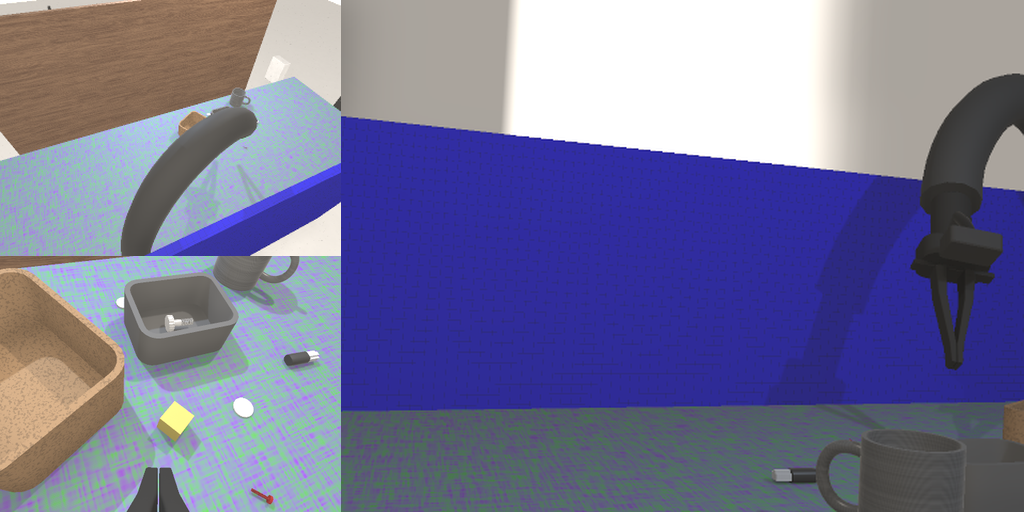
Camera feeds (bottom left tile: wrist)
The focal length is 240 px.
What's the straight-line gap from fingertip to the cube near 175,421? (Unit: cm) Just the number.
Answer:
9.9
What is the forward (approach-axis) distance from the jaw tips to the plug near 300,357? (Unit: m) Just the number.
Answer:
0.175
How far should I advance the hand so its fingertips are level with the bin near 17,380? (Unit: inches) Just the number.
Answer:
4.7
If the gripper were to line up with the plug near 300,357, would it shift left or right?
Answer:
right
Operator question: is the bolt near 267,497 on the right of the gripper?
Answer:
yes
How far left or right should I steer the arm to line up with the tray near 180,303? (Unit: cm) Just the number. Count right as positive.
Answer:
2.8
